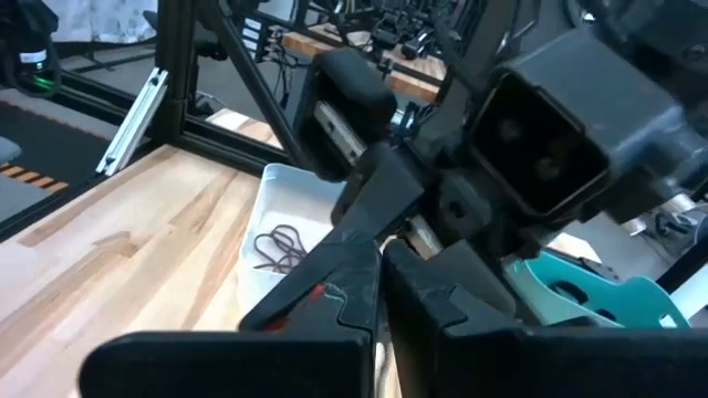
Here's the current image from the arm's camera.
1. From the wrist cam's point of view, where is the teal basket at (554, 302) relative to the gripper's aim, horizontally and vertically? I need it in inches. Just the number. Use signs: + is right and up.
+8.2, -7.5
2. Along the gripper's forward direction, how far do the fingertips have left to the teal basket? I need it in inches. Just the number.
9.0
